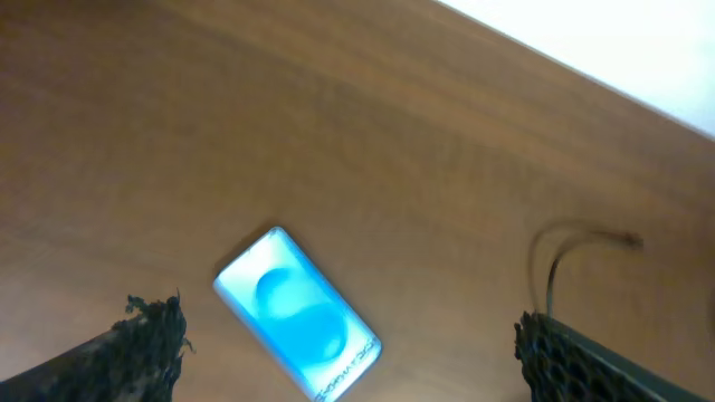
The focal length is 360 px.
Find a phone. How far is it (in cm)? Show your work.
Location: (272, 286)
Edges: (242, 252), (354, 381)
Span in the image = √((354 − 242)² + (381 − 252)²) = 171 px
Physical span ≈ 16.2 cm
Depth = focal length × physical span ÷ span in the image = 360 × 16.2 ÷ 171 = 34.1 cm
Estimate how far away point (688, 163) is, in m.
0.503
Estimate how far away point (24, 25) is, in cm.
33.1
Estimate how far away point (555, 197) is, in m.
0.440
